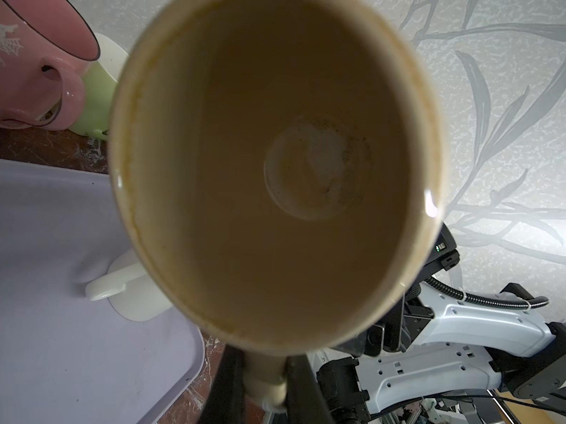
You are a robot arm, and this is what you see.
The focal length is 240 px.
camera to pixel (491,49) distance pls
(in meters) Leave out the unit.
0.611
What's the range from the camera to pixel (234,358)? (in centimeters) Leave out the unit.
6.9
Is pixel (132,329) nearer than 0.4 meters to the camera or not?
yes
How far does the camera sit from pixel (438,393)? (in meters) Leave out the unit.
0.386
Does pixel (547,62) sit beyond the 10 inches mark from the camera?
yes
